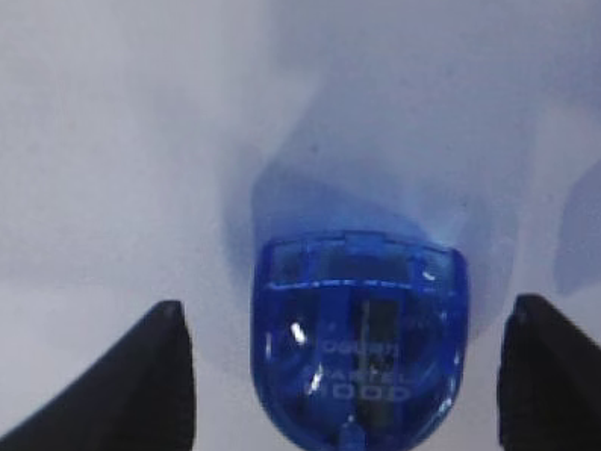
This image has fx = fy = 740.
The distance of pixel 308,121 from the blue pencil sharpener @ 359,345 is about 39 millimetres.
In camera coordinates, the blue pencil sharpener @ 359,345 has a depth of 126 millimetres.
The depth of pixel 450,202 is 131 millimetres.
